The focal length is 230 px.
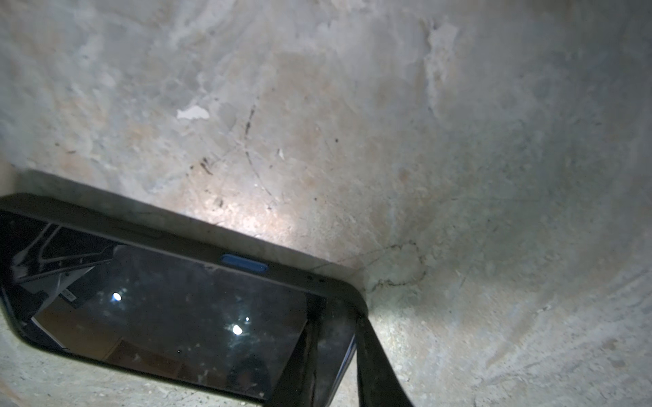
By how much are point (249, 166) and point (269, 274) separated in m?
0.040

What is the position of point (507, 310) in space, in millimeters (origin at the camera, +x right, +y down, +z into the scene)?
(73, 44, 97)

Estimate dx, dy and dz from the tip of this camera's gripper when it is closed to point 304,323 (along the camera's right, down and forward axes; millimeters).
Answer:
(-12, -1, 4)

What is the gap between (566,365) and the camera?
0.106 m

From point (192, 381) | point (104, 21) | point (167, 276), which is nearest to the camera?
point (104, 21)

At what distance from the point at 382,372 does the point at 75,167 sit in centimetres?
12.8

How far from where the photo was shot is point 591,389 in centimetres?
11.0

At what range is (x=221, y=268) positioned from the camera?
0.088m

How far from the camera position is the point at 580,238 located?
0.084 m

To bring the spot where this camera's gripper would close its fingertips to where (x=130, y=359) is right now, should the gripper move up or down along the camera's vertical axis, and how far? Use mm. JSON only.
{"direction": "down", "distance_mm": 23}

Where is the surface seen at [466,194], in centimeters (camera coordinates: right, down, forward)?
(4.6, -0.2, 8.1)

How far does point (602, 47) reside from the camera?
0.212 ft

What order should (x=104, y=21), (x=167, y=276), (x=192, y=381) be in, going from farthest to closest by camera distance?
(x=192, y=381), (x=167, y=276), (x=104, y=21)

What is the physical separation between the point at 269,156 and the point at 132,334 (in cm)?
10.6

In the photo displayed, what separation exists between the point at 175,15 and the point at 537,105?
0.113 m

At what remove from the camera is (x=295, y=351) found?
0.075 m

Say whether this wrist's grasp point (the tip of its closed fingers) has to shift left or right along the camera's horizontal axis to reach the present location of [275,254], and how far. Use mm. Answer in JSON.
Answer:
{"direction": "left", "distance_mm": 23}

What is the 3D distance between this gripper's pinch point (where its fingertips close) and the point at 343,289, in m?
0.017

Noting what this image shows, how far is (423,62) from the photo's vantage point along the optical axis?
69 mm

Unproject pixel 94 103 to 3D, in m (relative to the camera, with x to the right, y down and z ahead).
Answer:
(-0.082, -0.031, 0.078)

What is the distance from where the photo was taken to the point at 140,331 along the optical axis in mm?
106

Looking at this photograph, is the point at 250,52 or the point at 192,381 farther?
the point at 192,381

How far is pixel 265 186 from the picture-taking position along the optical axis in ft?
0.278

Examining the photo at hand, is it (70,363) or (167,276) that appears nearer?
(167,276)

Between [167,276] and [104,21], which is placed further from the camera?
[167,276]

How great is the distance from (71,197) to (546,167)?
177mm

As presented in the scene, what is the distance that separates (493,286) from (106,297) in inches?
6.45
